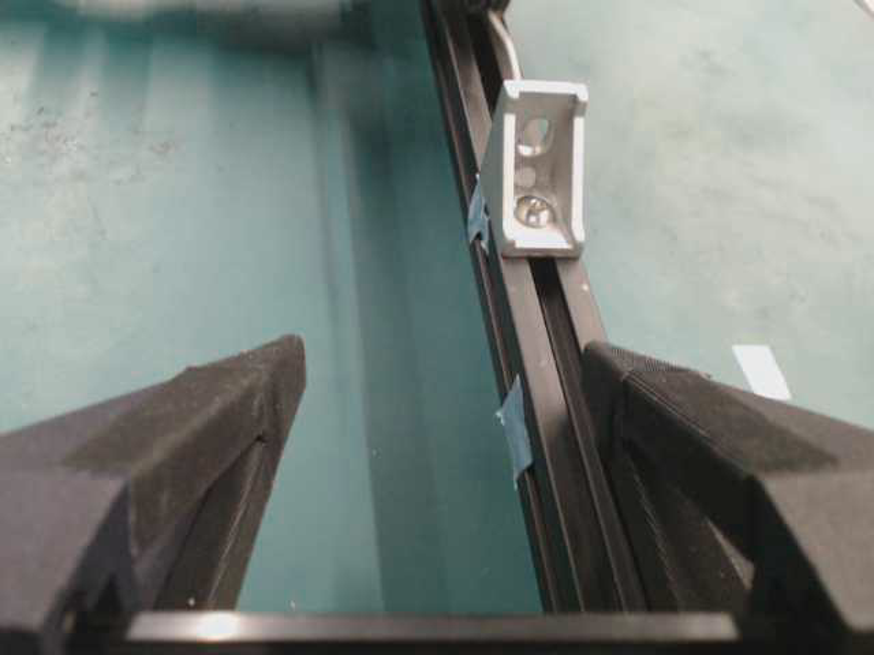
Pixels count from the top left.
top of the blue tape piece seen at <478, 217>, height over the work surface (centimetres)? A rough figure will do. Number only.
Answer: 3
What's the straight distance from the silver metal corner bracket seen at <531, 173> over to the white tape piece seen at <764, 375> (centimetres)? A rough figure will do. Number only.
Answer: 9
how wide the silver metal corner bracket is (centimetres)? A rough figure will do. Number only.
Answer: 2
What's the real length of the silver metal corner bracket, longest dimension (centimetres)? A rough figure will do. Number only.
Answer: 4
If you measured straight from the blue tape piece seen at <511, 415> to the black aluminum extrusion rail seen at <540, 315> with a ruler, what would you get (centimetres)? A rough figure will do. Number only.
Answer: 2
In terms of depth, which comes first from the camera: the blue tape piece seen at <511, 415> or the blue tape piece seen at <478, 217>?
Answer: blue tape piece seen at <511, 415>
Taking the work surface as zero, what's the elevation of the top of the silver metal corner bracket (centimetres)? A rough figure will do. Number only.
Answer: 6
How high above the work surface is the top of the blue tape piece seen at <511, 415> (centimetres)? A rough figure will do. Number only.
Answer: 3
